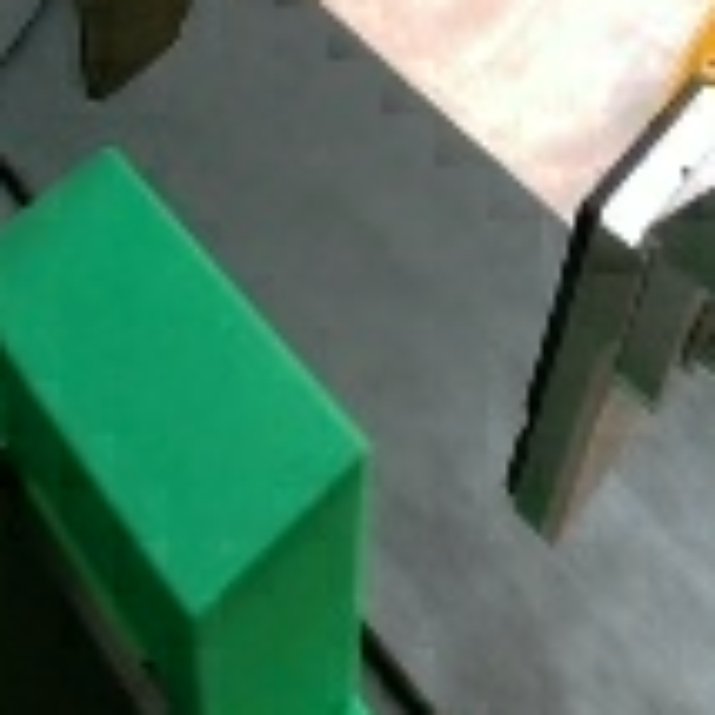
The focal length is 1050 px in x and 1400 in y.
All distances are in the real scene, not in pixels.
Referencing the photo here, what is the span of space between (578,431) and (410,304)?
0.360 m

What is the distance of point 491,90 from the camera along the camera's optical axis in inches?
24.27

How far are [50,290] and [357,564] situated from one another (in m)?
0.055

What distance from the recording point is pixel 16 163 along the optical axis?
0.508m

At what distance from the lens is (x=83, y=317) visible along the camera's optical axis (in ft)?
0.488

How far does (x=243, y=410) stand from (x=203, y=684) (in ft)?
0.092

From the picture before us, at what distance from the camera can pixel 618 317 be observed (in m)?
0.110

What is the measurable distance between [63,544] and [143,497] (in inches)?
1.64

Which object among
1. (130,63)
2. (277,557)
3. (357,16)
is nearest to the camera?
(277,557)

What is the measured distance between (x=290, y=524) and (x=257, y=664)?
0.021 meters

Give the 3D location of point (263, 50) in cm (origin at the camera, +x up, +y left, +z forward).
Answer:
(12.2, 5.0, 56.0)

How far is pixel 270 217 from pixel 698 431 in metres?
0.203

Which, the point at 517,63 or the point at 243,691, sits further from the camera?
the point at 517,63

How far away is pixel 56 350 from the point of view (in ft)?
0.479

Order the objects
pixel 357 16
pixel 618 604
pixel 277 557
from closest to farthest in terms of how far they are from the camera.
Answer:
pixel 277 557 → pixel 618 604 → pixel 357 16

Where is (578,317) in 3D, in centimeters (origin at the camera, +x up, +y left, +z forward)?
(0.3, -2.3, 11.2)

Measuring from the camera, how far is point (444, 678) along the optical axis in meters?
0.382

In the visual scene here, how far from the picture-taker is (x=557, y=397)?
11.8 cm

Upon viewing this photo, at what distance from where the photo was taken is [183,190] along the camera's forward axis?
0.504m

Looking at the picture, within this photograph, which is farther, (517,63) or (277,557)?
(517,63)

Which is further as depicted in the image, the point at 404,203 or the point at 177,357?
the point at 404,203

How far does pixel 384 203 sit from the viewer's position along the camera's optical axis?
508mm

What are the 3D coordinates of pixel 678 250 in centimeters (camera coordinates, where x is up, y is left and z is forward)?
(0.8, -3.1, 10.5)
